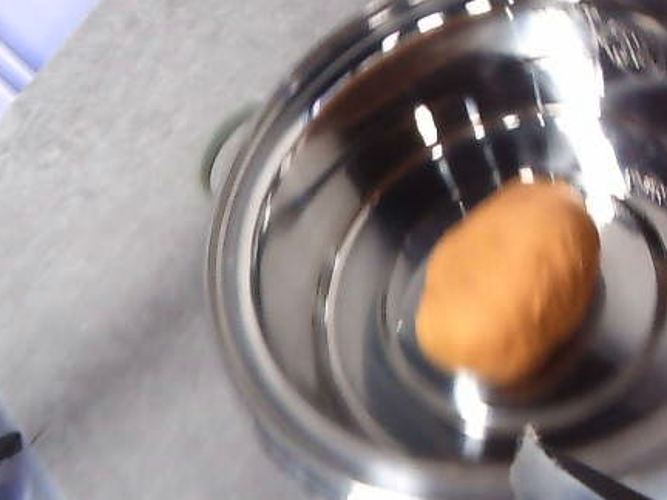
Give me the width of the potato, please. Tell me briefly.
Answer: I'd put it at 8.9 cm.
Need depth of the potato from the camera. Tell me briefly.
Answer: Its depth is about 27.6 cm.
